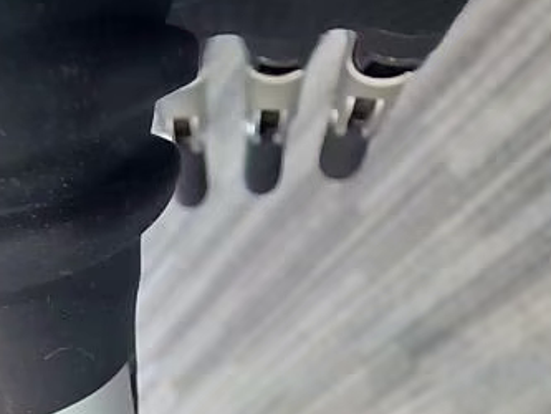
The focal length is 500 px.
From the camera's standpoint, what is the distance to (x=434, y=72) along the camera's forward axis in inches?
22.98

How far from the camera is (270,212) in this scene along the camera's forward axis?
2.250ft

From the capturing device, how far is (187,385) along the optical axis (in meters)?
0.766

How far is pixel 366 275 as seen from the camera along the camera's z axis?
0.623 m

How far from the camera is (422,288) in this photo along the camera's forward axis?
1.945 ft

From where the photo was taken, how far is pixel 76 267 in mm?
57

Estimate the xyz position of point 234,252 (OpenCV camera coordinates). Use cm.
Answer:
(-6.0, 6.8, 71.8)

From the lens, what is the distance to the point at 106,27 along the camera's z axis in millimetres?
55

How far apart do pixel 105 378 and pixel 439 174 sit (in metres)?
0.556

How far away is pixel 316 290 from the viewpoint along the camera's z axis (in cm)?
65.5

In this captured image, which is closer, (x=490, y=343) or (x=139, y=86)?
(x=139, y=86)

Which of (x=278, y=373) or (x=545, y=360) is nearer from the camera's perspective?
(x=545, y=360)

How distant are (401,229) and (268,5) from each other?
536 millimetres

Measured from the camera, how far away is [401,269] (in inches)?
23.79

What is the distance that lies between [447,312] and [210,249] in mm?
334

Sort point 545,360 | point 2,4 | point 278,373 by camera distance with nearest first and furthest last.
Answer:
1. point 2,4
2. point 545,360
3. point 278,373

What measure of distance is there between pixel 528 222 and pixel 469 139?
10.4 cm

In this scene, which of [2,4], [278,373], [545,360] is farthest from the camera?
[278,373]

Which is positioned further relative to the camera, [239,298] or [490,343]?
[239,298]

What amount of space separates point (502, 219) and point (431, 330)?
0.144 m

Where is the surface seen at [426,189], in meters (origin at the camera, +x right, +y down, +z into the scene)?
(0.166, -0.016, 0.590)

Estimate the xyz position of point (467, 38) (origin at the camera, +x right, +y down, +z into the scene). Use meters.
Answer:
(0.195, -0.169, 0.568)

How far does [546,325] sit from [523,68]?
0.258 metres
